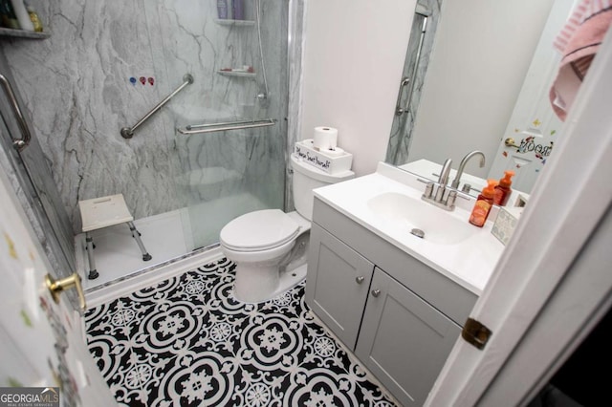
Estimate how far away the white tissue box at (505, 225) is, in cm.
96.5
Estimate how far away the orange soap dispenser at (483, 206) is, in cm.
108.4
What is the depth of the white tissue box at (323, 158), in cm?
162.1
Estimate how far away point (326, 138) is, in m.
1.644
